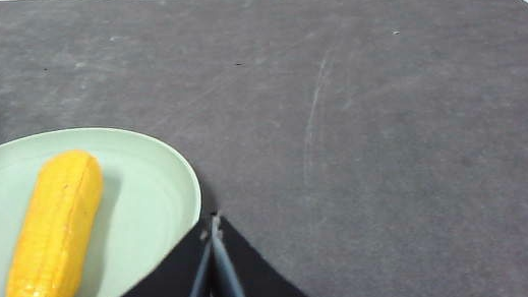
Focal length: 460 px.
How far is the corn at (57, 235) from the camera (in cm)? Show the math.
Actual size ≈ 3.8 cm
Endpoints: (22, 226), (88, 243)
Size in the image = √((88 − 22)² + (243 − 226)²) = 68 px
Depth = focal length × actual size ÷ size in the image = 460 × 3.8 ÷ 68 = 25.7 cm
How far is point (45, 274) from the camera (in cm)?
23.2
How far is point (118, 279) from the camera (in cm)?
26.6
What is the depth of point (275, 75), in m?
0.480
